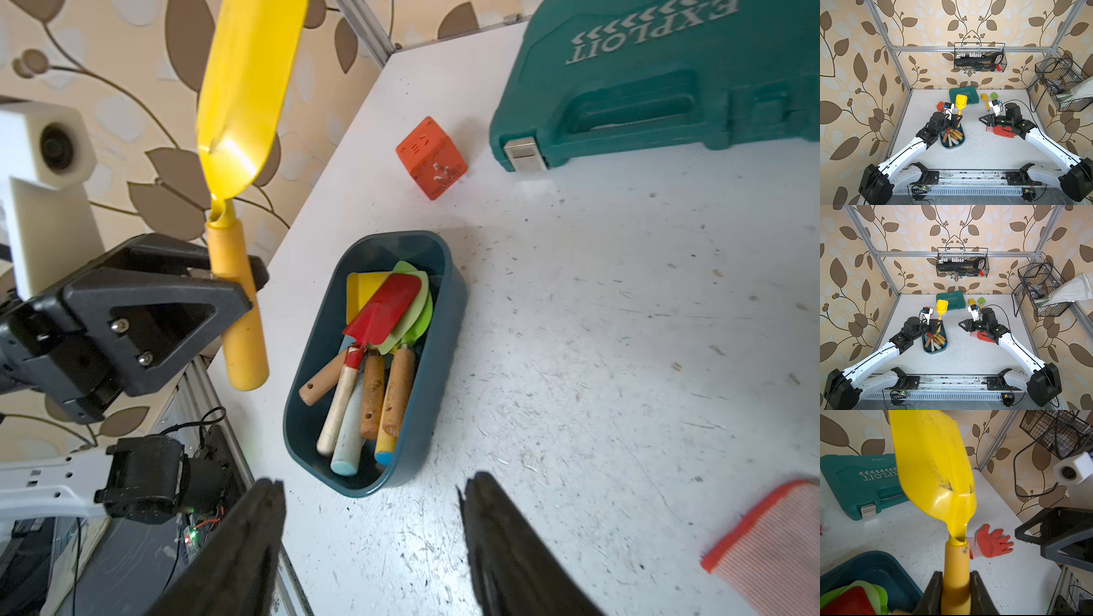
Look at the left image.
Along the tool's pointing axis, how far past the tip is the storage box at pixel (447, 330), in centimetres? Roughly 21.6 cm.
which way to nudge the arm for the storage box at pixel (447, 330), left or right Right.
